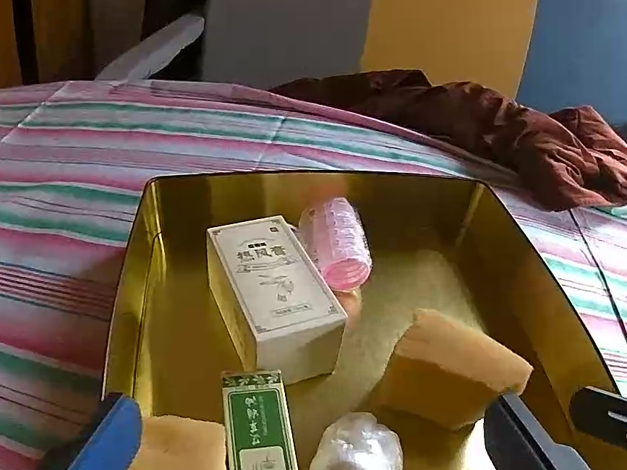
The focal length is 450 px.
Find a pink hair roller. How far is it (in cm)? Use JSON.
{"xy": [338, 240], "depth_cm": 30.5}
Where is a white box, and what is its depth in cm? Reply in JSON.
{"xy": [273, 295], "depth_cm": 23.5}
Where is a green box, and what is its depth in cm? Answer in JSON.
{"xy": [259, 444], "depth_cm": 19.1}
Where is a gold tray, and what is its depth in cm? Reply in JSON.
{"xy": [125, 312], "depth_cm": 23.4}
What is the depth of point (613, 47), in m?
0.809
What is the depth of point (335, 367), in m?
0.267
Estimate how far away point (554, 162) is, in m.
0.429
